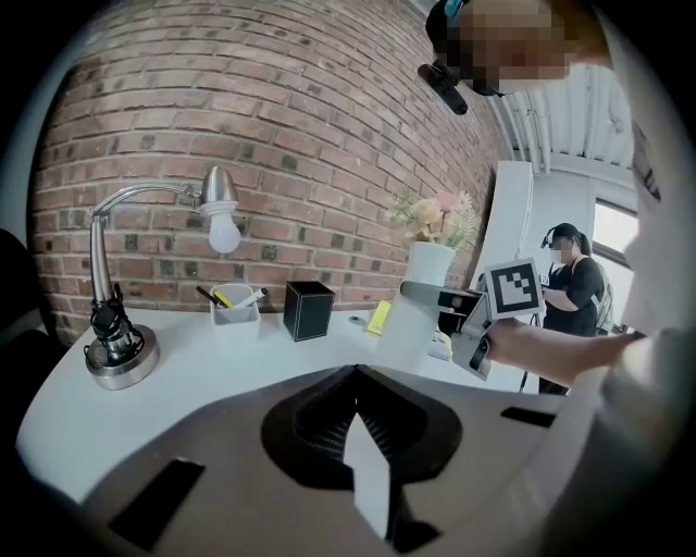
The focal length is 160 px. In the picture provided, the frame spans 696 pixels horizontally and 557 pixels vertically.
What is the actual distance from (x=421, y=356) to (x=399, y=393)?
0.21 m

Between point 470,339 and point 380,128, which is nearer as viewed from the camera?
point 470,339

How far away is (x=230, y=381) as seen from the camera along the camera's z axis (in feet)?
0.68

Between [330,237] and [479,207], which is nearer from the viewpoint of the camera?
[330,237]

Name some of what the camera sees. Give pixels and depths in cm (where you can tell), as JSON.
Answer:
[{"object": "vase", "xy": [408, 335], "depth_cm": 24.0}, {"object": "person", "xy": [567, 286]}]

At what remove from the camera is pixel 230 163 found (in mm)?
278

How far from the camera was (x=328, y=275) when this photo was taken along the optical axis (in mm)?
515

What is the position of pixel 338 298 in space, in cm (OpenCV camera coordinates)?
(-3.9, 6.4, 56.4)

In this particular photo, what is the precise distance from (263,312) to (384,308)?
397 millimetres

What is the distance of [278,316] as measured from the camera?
1.425ft

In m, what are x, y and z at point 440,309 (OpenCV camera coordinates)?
(0.118, 0.038, 0.197)

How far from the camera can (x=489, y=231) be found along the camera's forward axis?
94.9 centimetres

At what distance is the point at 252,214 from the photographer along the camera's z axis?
1.141 feet

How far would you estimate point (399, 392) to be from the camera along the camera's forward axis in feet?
0.23

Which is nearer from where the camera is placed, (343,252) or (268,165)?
(268,165)

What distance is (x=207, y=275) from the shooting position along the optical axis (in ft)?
1.09

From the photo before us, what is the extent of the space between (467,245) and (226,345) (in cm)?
131.2

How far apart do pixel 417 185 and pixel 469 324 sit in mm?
604
